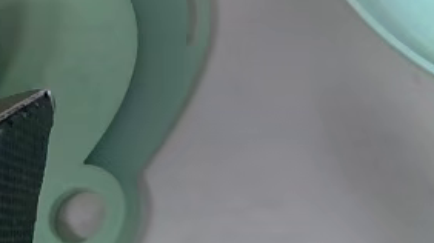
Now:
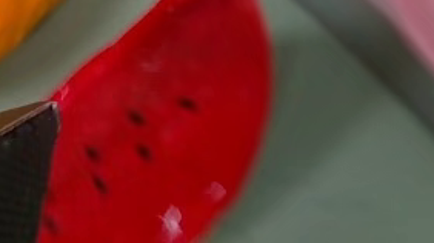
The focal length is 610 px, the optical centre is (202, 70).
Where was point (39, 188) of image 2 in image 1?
on the gripper
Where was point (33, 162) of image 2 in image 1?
on the gripper
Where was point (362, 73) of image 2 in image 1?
out of view
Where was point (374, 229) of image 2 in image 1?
out of view
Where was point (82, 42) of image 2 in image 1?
out of view
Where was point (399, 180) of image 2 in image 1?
out of view
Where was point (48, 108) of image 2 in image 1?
on the gripper
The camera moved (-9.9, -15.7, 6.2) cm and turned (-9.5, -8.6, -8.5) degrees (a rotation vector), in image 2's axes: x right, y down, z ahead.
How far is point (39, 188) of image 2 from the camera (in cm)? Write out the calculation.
Same point in image 1: it moves with the camera, so can't triangulate
Depth ≈ 9.2 cm
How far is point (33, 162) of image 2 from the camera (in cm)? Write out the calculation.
Same point in image 1: it moves with the camera, so can't triangulate
Depth ≈ 9.0 cm
